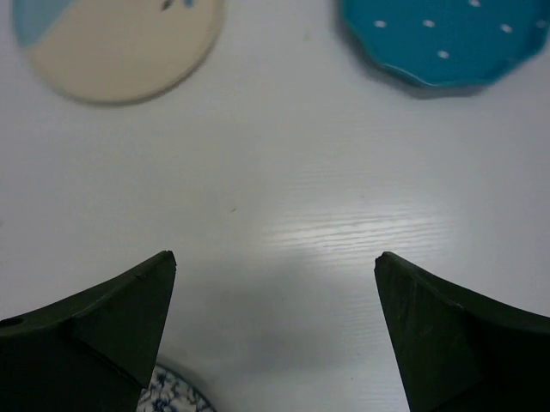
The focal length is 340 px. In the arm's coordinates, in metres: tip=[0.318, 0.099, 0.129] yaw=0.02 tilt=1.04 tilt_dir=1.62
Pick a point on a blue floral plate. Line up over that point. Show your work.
Blue floral plate: pixel (440, 43)
Spot straight below the gripper: (285, 265)
Offset right in the picture: about 0.148 m
Offset up in the picture: about 0.202 m
Picture right, in the arm's axes = (cos(yaw), sin(yaw)) = (cos(0.02), sin(0.02)) = (1.000, 0.020)
Picture up, in the arm's axes = (-sin(yaw), cos(yaw)) = (-0.020, 1.000)
Move = offset right * picture right + offset up * picture up = 0.148 * (1.000, 0.020) + 0.202 * (-0.020, 1.000) = (0.144, 0.205) m
Target = tip + move = (0.318, 0.099) + (0.144, 0.205) = (0.462, 0.304) m
Distance to move = sqrt(0.144^2 + 0.205^2) = 0.251 m
Lined up before moving (within 0.02 m)? 0.251 >= 0.02, so no
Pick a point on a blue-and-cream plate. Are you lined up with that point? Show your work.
Blue-and-cream plate: pixel (101, 51)
Spot straight below the gripper: (285, 265)
Offset right in the picture: about -0.174 m
Offset up in the picture: about 0.206 m
Picture right, in the arm's axes = (cos(yaw), sin(yaw)) = (cos(0.02), sin(0.02)) = (1.000, 0.020)
Picture up, in the arm's axes = (-sin(yaw), cos(yaw)) = (-0.020, 1.000)
Move = offset right * picture right + offset up * picture up = -0.174 * (1.000, 0.020) + 0.206 * (-0.020, 1.000) = (-0.178, 0.203) m
Target = tip + move = (0.318, 0.099) + (-0.178, 0.203) = (0.140, 0.302) m
Distance to move = sqrt((-0.178)^2 + 0.203^2) = 0.270 m
Lined up (within 0.02 m)? 0.270 >= 0.02, so no
